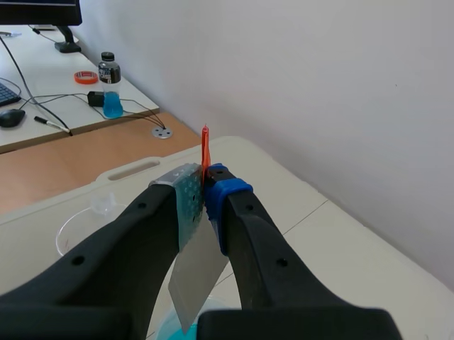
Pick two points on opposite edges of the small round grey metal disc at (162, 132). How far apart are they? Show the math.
True size ≈ 7.3 cm
Edges: (152, 132), (172, 132)
Size in the image = 172 - 152 = 20 px
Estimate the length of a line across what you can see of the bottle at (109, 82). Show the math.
True size ≈ 23.0 cm
Edges: (108, 51), (112, 118)
Size in the image = sqrt((112 - 108)^2 + (118 - 51)^2) = 67 px
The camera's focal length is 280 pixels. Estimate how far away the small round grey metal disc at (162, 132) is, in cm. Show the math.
Distance from the camera = focal length * true size / size in the image = 280 * 7.3 / 20 = 102.2 cm
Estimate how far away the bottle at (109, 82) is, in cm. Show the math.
Distance from the camera = focal length * true size / size in the image = 280 * 23.0 / 67 = 96.1 cm
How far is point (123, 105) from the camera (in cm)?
108.1
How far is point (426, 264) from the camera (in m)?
0.607
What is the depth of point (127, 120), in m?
1.035
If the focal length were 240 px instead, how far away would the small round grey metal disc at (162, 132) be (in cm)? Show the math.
Distance from the camera = focal length * true size / size in the image = 240 * 7.3 / 20 = 87.6 cm
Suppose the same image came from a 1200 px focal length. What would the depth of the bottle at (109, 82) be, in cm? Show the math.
Distance from the camera = focal length * true size / size in the image = 1200 * 23.0 / 67 = 411.9 cm
